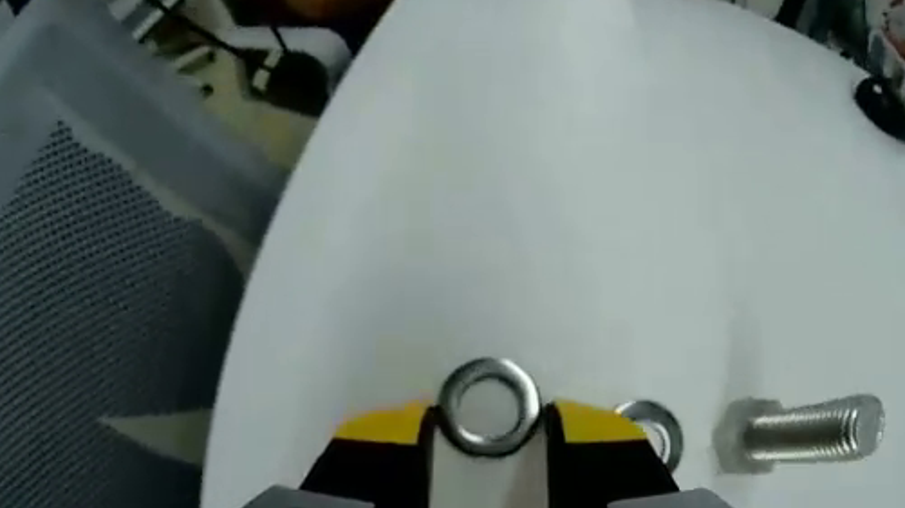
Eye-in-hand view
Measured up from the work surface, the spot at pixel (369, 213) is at 0.0 cm.
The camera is 13.7 cm above the work surface.
